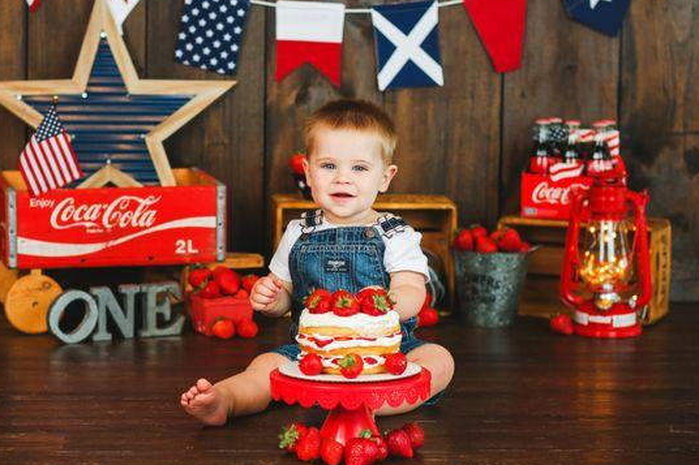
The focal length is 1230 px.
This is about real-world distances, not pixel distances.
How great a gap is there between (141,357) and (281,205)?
0.78m

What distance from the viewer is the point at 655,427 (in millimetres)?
2483

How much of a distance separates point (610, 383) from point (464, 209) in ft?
4.17

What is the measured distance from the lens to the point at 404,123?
400 centimetres

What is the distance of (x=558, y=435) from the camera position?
2.41 m

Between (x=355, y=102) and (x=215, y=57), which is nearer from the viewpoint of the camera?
(x=355, y=102)

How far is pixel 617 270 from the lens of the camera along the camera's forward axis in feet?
11.6

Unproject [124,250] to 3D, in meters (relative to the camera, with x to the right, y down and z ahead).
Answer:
(-0.63, 0.05, 3.46)

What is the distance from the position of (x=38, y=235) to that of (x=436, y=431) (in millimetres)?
1449

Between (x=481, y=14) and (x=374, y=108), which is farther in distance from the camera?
(x=481, y=14)

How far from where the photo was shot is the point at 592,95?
4044mm

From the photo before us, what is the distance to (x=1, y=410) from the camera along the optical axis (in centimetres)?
253

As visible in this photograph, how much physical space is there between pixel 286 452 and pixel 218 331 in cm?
113

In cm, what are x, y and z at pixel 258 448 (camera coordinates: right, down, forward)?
(-17, 40, 228)

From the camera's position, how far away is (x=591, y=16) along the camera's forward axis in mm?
3985

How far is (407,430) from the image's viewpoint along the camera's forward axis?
2.27m

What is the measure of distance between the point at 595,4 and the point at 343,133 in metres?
1.85

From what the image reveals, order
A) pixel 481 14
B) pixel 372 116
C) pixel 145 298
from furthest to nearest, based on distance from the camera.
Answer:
pixel 481 14 > pixel 145 298 > pixel 372 116

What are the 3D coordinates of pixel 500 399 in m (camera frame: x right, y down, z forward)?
(0.33, 0.37, 2.71)

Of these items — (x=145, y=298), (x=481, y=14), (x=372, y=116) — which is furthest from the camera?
(x=481, y=14)

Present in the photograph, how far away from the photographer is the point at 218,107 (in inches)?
155

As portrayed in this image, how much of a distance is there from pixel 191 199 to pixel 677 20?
5.67ft

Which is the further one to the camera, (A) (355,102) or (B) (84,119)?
(B) (84,119)
